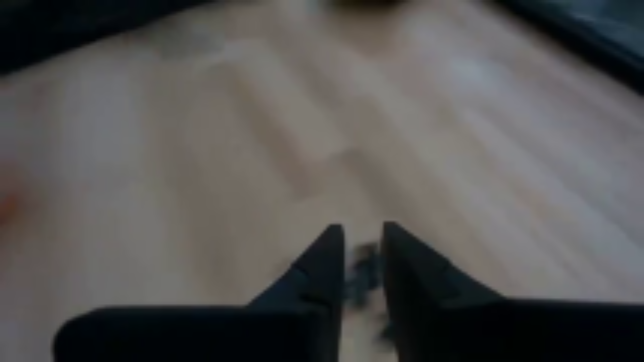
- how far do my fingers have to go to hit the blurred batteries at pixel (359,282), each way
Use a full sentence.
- To touch the blurred batteries at pixel (359,282), the robot must shift its gripper 1.3 cm to the right, 8.7 cm down and 9.2 cm forward.
